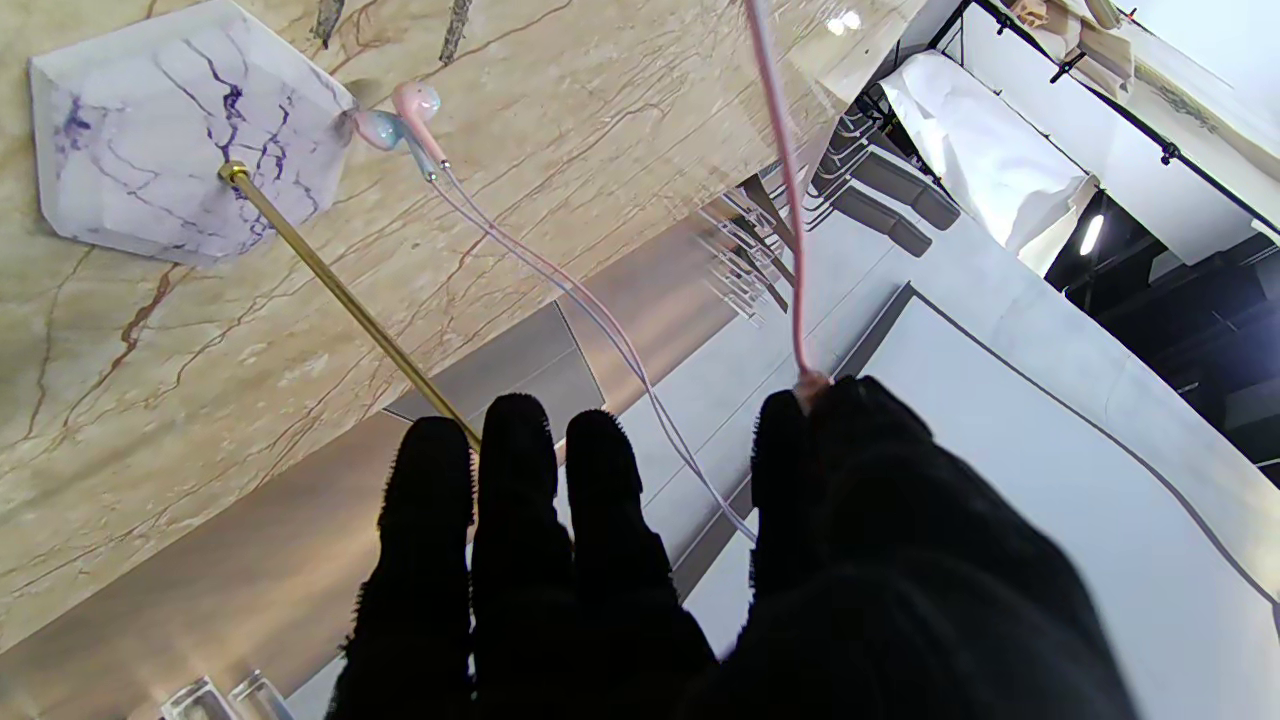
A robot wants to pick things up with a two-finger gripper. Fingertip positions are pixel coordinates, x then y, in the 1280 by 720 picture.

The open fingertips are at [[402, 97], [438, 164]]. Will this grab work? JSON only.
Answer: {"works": false, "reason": "slips"}

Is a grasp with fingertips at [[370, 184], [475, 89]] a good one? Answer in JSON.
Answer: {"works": true}

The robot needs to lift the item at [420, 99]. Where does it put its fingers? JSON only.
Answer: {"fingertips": [[390, 178], [461, 101]]}

